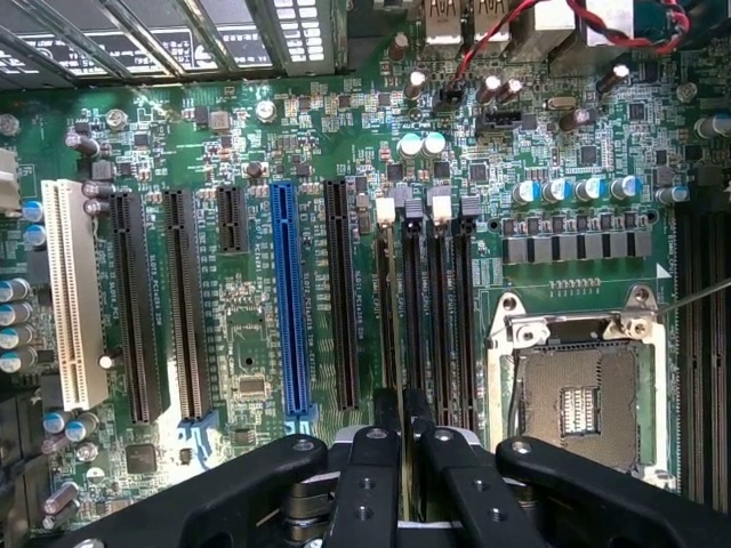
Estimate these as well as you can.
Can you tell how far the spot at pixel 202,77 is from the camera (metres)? 0.175
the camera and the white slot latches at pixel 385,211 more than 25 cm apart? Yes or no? no
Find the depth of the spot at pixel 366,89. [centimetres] 17.8
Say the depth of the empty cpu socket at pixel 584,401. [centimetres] 18.6
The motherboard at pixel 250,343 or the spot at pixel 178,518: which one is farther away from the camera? motherboard at pixel 250,343
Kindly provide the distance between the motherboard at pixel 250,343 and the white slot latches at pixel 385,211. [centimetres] 7.6
